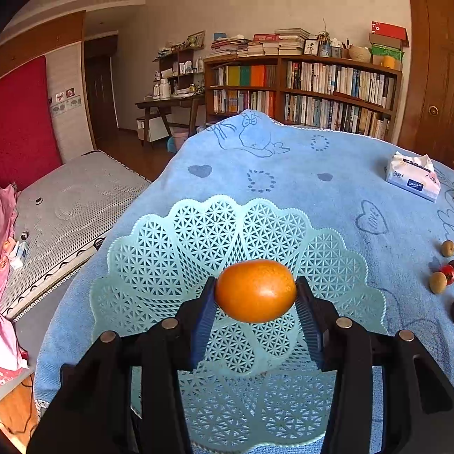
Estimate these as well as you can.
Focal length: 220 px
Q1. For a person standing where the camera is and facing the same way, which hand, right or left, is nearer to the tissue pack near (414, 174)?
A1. Right

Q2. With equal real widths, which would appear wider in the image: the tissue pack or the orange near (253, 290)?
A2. The orange

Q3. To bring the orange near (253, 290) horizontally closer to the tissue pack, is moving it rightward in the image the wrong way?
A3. No

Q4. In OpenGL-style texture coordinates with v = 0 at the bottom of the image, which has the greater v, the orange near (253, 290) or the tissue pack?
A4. The tissue pack

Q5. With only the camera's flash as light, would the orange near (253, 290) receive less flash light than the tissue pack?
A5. No

